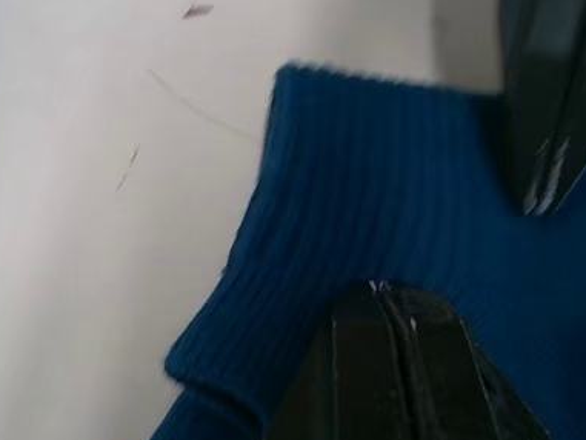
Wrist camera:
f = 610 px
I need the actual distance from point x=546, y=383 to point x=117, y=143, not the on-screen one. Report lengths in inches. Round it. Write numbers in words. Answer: four inches
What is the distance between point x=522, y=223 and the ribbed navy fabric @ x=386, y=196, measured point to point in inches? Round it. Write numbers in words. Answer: one inch
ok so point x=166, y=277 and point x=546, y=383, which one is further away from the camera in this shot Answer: point x=166, y=277
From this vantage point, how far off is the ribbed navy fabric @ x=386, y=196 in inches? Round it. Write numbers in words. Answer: four inches
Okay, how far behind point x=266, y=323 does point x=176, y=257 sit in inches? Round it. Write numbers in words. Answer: one inch
